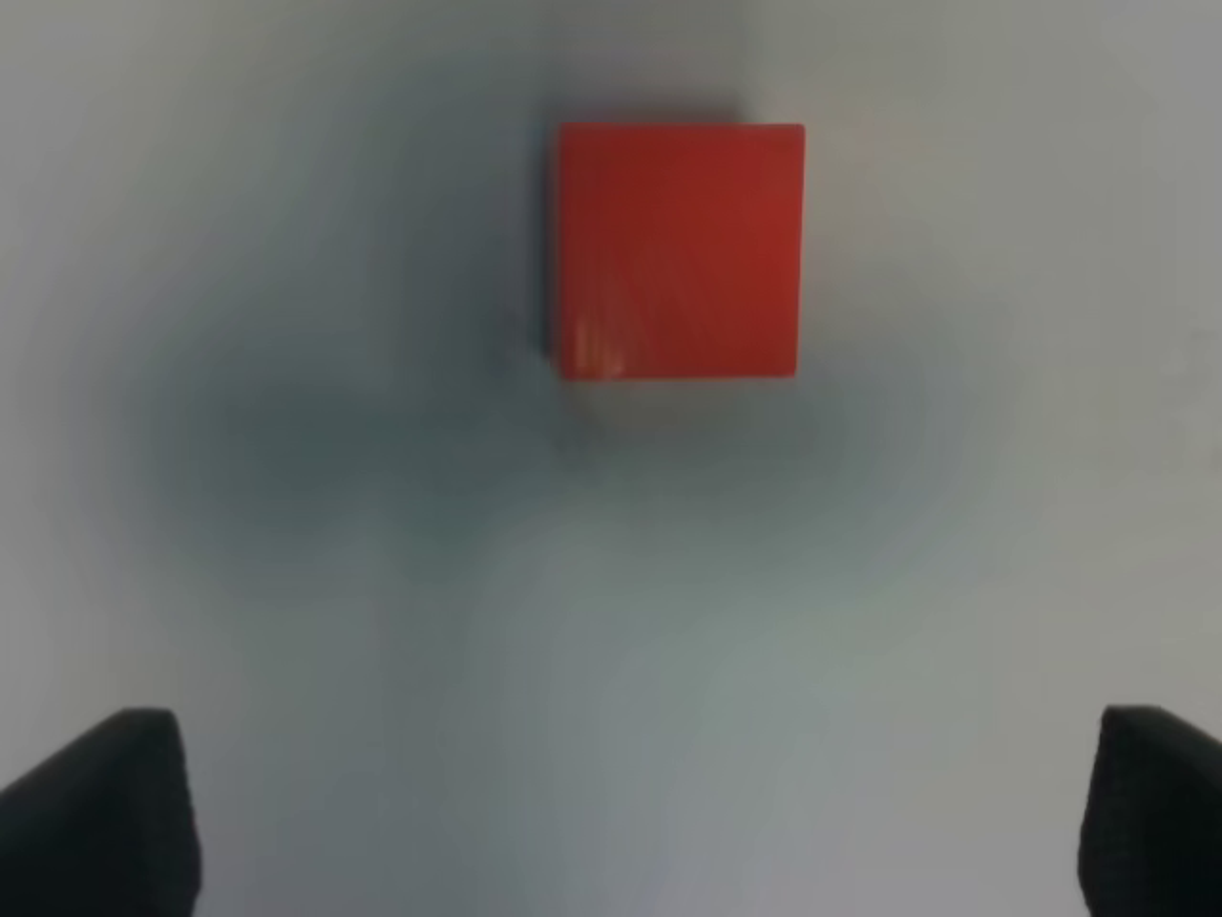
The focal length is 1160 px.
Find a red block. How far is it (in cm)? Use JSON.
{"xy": [680, 214], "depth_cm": 19.4}
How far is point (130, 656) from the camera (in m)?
0.237
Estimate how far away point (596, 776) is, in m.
0.252
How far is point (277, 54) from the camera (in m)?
0.223
